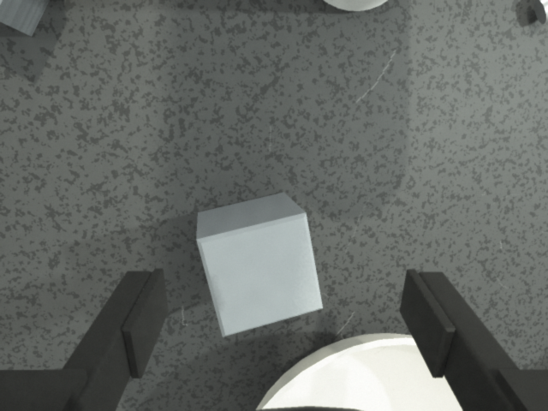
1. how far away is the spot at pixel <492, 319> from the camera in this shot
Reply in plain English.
Estimated at 21.0 cm.
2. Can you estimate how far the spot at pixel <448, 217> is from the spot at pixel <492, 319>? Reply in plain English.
That's roughly 7.4 cm.
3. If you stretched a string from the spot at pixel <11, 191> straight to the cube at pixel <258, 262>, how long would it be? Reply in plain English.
I get 10.5 cm.
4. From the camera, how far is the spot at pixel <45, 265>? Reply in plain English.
That's 15.6 cm.
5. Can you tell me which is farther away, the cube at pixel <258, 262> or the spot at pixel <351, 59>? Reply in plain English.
The spot at pixel <351, 59> is deeper.
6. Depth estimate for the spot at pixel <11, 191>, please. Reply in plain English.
Around 14.6 cm.
